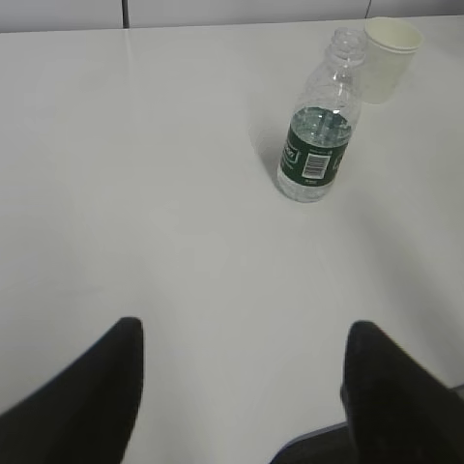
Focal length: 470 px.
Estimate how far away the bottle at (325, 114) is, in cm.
40.1
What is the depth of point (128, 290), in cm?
38.6
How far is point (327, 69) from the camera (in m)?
0.376
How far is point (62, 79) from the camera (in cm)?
57.6
